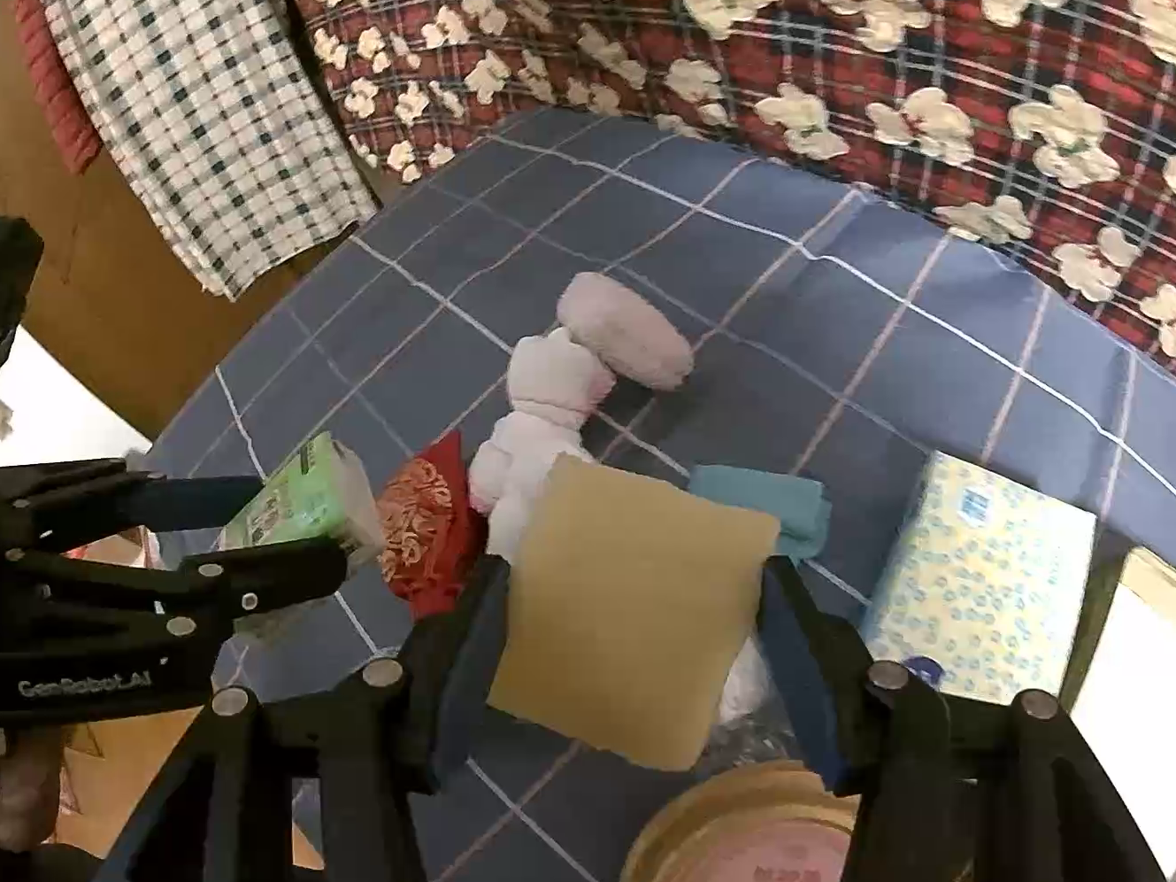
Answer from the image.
### Hit the yellow patterned tissue box at 980,579 sideways toward the nearest side edge of the frame. Which way is that, left or right?
right

### Reading the image from right to left, which do you come to first, the tan sponge at 634,615 or the red packet at 426,526?
the tan sponge

### Were the wrist camera rolled upside down about its lens axis, would the red packet at 426,526 show up to the left or right of the pale pink plush roll at 626,331?
right

